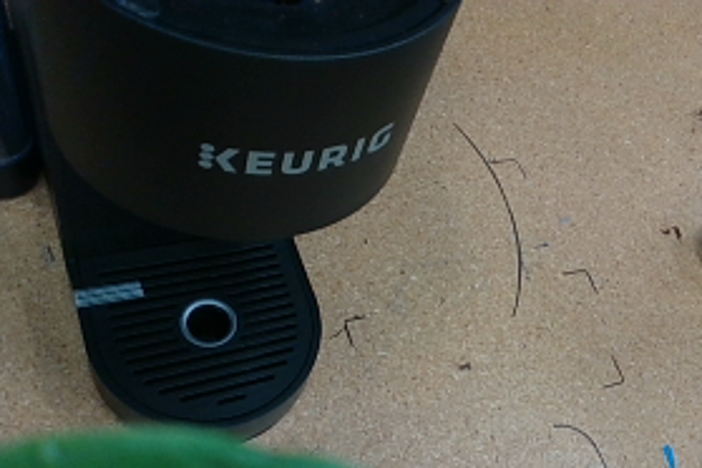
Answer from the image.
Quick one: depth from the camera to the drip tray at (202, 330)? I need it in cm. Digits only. 40.3
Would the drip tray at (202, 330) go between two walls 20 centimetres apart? yes
